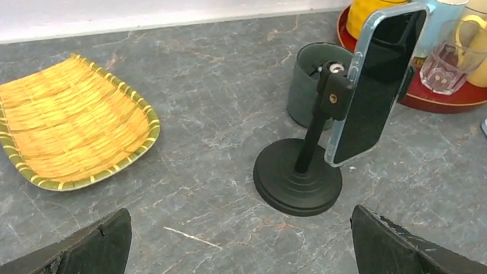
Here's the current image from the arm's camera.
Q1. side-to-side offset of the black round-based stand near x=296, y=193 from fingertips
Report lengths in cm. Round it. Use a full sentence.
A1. Seen from the wrist camera, the black round-based stand near x=296, y=193 is offset from the fingertips by 6 cm to the right.

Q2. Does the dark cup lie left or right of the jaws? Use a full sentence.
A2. In the photo, the dark cup is found to the right of the gripper.

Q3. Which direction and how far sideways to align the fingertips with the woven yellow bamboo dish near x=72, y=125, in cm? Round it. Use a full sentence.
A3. Relative to the jaws, the side-to-side position of the woven yellow bamboo dish is 22 cm to the left.

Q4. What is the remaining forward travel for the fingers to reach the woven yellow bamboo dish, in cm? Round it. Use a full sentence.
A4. Looking down the gripper's axis, the fingertips are behind the woven yellow bamboo dish by 28 cm.

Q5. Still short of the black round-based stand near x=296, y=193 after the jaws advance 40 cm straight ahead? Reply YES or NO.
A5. NO

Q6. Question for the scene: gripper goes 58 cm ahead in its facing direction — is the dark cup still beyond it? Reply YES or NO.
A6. NO

